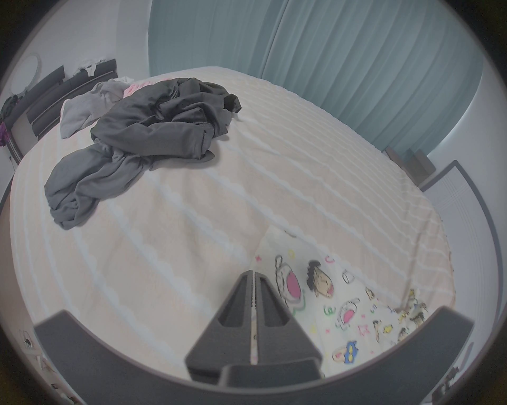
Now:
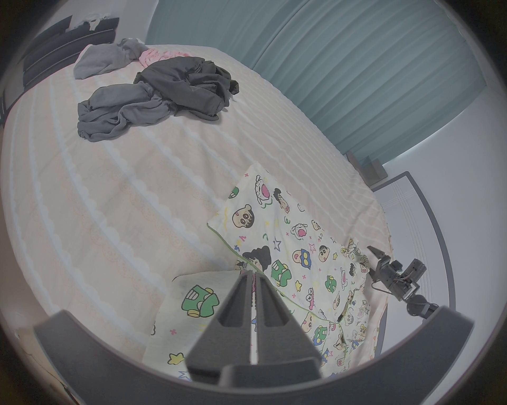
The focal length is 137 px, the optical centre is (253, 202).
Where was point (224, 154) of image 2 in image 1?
[223, 222]
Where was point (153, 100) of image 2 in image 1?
[113, 161]
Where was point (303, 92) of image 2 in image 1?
[321, 89]
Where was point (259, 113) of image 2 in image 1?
[276, 128]
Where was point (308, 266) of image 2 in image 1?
[355, 360]
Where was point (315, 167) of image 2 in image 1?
[363, 188]
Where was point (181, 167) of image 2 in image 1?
[156, 264]
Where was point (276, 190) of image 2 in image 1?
[313, 263]
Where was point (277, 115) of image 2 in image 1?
[301, 125]
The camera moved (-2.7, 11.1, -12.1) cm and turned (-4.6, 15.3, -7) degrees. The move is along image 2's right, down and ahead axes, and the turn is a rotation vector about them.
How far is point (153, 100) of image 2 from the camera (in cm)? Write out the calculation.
Same point in image 1: (113, 161)
Lens distortion: too large to triangulate
Depth by eye ≈ 19.3 cm
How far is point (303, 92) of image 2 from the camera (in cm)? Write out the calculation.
Same point in image 1: (321, 89)
Lens distortion: too large to triangulate
Depth by eye ≈ 103.1 cm
